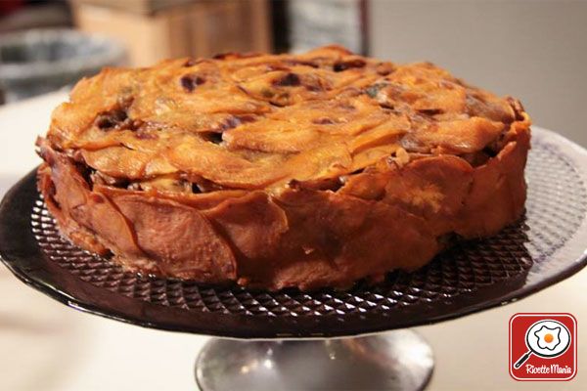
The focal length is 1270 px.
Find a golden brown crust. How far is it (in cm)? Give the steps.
Location: (282, 168)
Edges: (39, 172), (524, 164)
Size in the image = sqrt((524 - 39)^2 + (172 - 164)^2) = 485 px
Real size: about 23.5 cm
Depth = focal length * real size / size in the image = 1270 * 23.5 / 485 = 61.5 cm
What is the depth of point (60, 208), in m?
0.651
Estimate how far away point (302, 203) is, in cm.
58.5
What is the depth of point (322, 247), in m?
0.597
